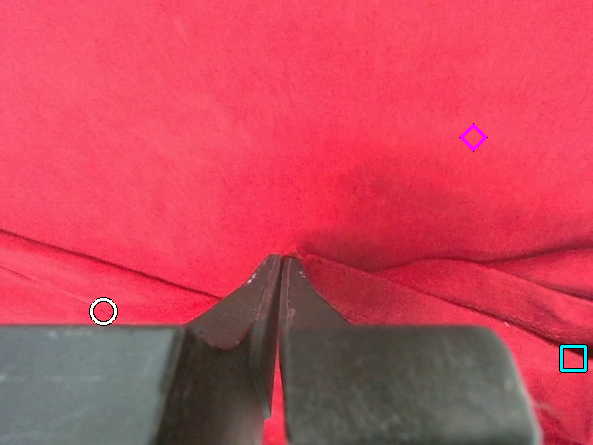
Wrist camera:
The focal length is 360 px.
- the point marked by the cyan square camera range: 15 cm
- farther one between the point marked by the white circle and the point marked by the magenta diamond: the point marked by the white circle
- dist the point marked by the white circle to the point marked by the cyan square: 22 cm
